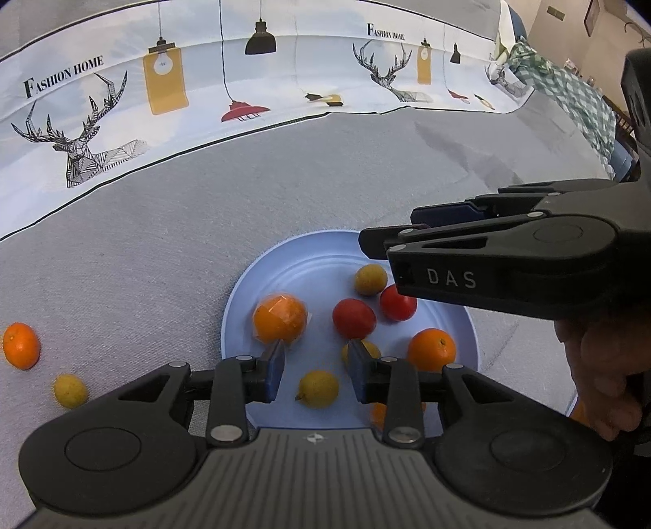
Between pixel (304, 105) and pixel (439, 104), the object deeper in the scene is pixel (439, 104).
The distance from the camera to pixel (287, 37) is 41.9 cm.
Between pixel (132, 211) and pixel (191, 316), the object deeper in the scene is pixel (132, 211).
